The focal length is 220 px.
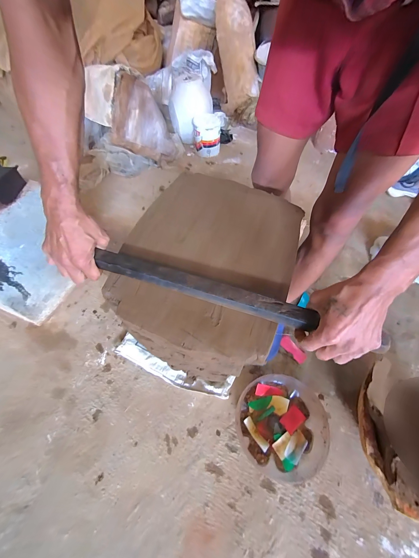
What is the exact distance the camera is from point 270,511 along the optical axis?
58.1 centimetres

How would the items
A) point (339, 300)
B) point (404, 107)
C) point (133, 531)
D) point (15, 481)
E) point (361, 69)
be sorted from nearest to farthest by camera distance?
point (339, 300) → point (404, 107) → point (361, 69) → point (133, 531) → point (15, 481)

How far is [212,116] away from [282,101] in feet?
3.835

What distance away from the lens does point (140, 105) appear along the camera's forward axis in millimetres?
1343

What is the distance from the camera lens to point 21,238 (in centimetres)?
70.3

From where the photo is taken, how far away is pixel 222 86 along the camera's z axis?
1821mm

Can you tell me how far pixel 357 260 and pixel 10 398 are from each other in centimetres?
148.1

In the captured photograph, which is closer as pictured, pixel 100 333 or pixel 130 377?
pixel 130 377

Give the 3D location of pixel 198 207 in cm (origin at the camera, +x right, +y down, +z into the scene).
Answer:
(-2.4, -16.0, 49.9)

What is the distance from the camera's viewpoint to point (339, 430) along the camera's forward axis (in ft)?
2.245

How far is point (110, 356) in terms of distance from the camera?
812mm

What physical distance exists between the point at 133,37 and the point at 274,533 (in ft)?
9.359

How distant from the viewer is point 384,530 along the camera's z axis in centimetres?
57.0

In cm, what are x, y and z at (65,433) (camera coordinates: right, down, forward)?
(-43.8, 47.2, 67.6)

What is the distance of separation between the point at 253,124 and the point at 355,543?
87.67 inches

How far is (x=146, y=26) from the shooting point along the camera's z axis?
1.869 m

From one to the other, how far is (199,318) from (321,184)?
4.369 feet

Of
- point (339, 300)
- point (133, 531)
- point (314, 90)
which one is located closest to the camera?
point (339, 300)

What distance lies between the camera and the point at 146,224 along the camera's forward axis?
0.481 m

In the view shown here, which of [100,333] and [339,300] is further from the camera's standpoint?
[100,333]

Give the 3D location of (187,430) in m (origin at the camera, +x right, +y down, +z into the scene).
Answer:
(-0.067, 0.467, 0.683)

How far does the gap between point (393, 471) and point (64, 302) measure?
1.145 m

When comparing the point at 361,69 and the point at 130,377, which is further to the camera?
the point at 130,377
